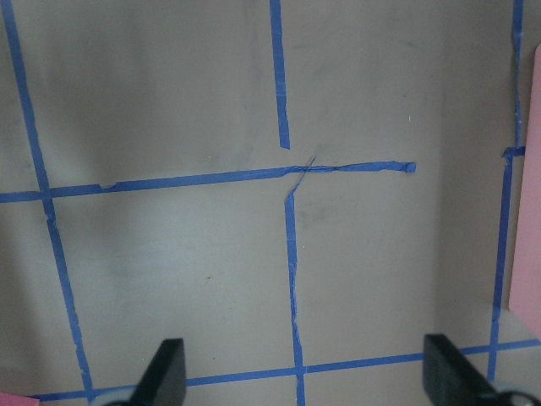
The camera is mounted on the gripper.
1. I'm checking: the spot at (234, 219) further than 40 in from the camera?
no
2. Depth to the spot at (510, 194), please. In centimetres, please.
That's 42 cm.
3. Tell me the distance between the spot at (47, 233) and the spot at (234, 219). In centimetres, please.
It comes to 19 cm.
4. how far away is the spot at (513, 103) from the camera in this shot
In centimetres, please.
I'd say 40 cm.
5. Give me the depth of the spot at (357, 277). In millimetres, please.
434 mm or so.
